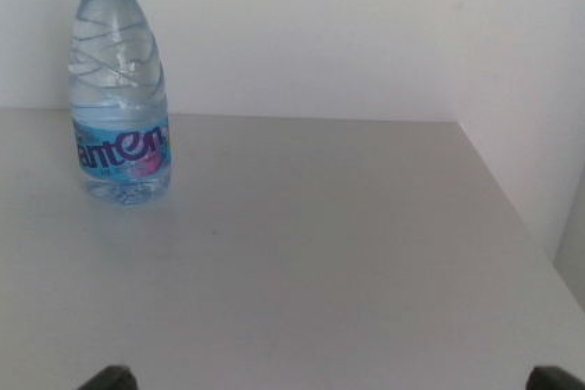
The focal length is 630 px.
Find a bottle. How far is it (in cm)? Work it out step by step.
Position in the image: (117, 81)
Endpoints: (71, 100), (164, 93)
Apparent span = sqrt((164 - 71)^2 + (100 - 93)^2) = 93 px
True span: about 6.4 cm
Depth = focal length * true span / apparent span = 630 * 6.4 / 93 = 43.4 cm
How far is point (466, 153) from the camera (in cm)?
60.1
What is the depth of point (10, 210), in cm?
46.4
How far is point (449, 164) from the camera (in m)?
0.58
